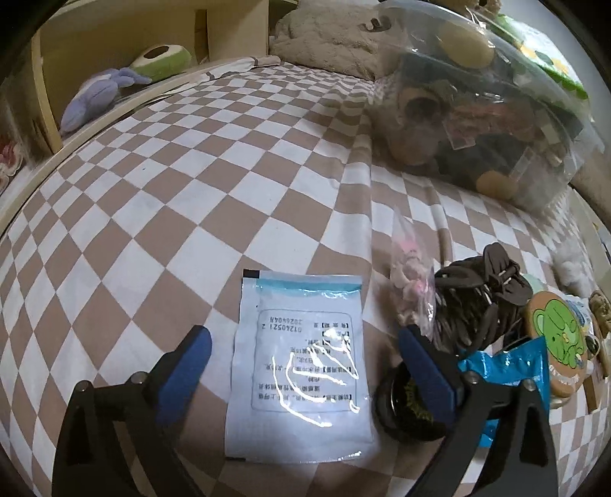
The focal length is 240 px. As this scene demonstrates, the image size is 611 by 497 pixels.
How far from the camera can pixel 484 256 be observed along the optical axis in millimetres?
105

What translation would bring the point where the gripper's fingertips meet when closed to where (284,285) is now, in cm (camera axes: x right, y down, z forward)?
(-1.0, -2.2, 0.0)

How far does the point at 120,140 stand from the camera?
0.21 m

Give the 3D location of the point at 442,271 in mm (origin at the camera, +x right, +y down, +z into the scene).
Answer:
(86, 5, 127)

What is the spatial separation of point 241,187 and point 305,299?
0.349 ft

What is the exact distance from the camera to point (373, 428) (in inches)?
3.50

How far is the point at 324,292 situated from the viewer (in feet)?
0.43

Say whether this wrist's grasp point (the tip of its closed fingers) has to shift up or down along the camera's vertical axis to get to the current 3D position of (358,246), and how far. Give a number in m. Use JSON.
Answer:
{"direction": "up", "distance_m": 0.046}

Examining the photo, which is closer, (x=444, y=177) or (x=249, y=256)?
(x=249, y=256)

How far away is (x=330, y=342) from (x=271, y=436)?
0.06 m

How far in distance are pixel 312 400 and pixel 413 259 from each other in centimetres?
8.9

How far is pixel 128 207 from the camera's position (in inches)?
5.84

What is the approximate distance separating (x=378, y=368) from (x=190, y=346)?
0.302 feet

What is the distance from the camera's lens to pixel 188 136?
22.2 centimetres

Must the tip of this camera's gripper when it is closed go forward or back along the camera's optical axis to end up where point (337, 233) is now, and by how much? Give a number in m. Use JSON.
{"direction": "forward", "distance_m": 0.033}

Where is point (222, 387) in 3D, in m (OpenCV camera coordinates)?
(-0.038, 0.058, 0.094)

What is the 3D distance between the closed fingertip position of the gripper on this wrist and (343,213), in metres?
0.09

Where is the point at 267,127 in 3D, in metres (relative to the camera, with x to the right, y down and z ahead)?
(-0.043, -0.164, 0.250)

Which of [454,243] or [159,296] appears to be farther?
[454,243]

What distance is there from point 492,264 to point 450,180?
0.19m

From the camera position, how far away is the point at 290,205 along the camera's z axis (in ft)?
0.57

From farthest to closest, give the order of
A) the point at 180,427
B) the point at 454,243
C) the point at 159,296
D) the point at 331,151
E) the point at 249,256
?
1. the point at 331,151
2. the point at 454,243
3. the point at 249,256
4. the point at 159,296
5. the point at 180,427

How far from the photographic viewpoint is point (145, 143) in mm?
209

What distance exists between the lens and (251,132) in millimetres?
238

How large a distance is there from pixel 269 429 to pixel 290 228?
12.3cm

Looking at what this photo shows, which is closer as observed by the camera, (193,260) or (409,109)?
(193,260)

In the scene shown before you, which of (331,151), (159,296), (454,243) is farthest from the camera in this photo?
(331,151)
